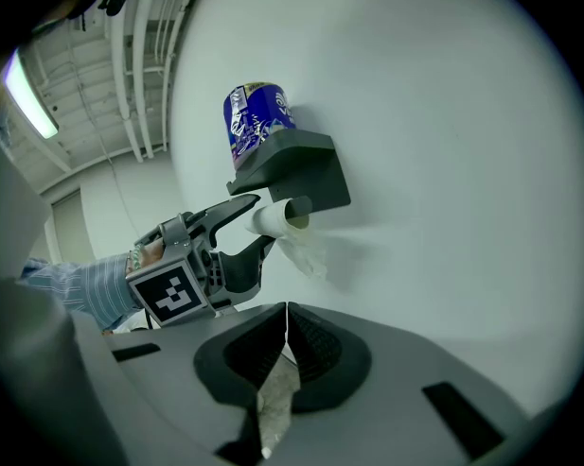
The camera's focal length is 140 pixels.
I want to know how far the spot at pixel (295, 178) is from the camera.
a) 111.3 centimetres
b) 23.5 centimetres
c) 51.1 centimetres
b)
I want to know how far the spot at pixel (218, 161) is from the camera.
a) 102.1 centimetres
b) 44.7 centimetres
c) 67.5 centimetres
b)
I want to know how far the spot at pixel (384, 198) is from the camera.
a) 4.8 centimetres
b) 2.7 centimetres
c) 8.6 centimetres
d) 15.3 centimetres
d)
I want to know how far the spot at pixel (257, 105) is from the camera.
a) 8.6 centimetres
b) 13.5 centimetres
b)
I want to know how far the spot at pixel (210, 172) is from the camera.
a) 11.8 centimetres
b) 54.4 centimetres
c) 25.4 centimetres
b)
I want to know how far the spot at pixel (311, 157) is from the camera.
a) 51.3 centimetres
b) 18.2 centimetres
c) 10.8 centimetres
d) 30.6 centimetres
b)
